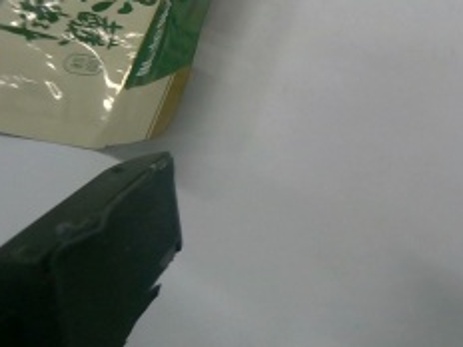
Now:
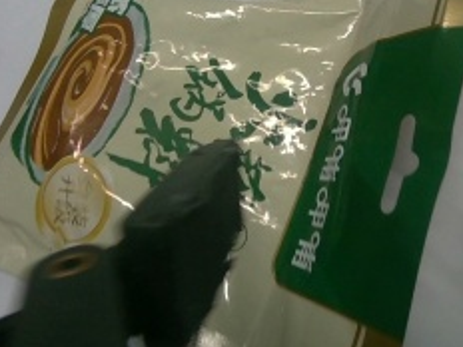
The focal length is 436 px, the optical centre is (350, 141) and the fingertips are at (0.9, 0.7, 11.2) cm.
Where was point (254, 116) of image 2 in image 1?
out of view
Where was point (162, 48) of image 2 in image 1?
out of view
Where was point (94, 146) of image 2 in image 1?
out of view
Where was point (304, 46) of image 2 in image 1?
out of view
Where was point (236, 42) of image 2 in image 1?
out of view
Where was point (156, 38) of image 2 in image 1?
out of view
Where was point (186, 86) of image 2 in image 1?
out of view
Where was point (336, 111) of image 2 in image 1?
out of view
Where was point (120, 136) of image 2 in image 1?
[0, 11]
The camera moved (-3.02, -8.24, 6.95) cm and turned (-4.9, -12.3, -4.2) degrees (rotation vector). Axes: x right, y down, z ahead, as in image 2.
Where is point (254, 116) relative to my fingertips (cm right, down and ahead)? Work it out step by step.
Match in image 1: out of view, so can't triangulate
Estimated depth ≈ 14.2 cm
Right of the camera = (x - centre x) · depth / focal length = (254 - 350) · 14.2 / 436 = -3.1 cm
Down from the camera = (y - centre y) · depth / focal length = (116 - 141) · 14.2 / 436 = -0.8 cm
From the fingertips = (right, down, depth) - fingertips = (-3.1, -0.8, 14.2) - (0.9, 0.7, 11.2) = (-4.0, -1.5, 3.0) cm
If I closed now, would that point be between the fingertips? no
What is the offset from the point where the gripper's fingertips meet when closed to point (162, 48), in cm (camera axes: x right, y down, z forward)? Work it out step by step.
Match in image 1: out of view, so can't triangulate
Estimated depth ≈ 14.9 cm
Right of the camera = (x - centre x) · depth / focal length = (162 - 350) · 14.9 / 436 = -6.4 cm
Down from the camera = (y - centre y) · depth / focal length = (48 - 141) · 14.9 / 436 = -3.2 cm
From the fingertips = (right, down, depth) - fingertips = (-6.4, -3.2, 14.9) - (0.9, 0.7, 11.2) = (-7.3, -3.9, 3.7) cm
If I closed now, would that point be between the fingertips? no
